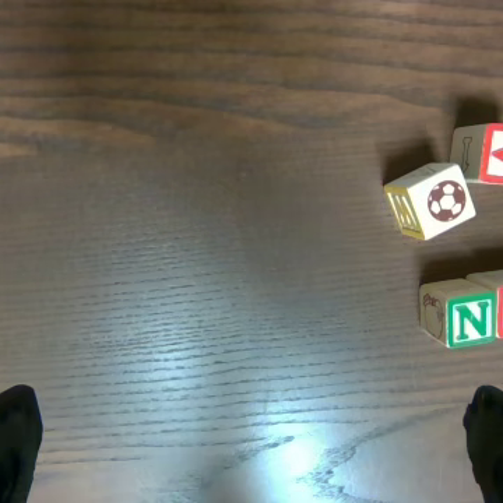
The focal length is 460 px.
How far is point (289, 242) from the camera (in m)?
0.26
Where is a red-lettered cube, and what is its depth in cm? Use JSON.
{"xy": [492, 147], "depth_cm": 23.0}
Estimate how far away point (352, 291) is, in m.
0.27
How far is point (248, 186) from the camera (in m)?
0.25
